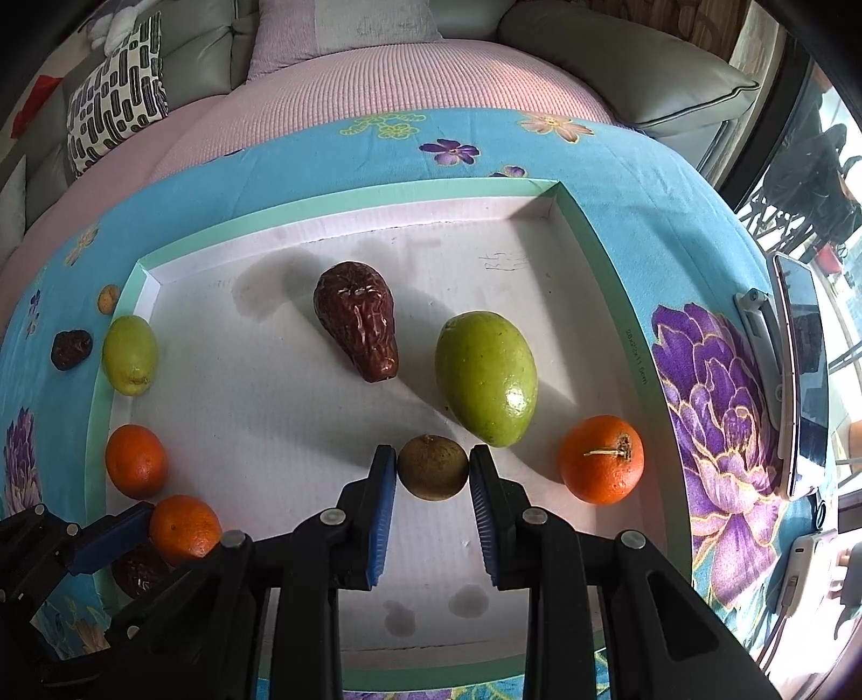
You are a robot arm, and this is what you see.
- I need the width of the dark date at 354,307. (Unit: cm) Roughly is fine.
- 3 centimetres
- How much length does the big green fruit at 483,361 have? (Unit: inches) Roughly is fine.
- 2 inches
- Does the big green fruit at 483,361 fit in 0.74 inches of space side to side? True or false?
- False
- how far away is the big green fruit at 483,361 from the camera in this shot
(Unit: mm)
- 113 millimetres
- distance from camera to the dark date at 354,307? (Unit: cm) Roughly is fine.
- 13 centimetres
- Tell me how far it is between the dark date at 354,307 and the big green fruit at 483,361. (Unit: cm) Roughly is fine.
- 6 centimetres
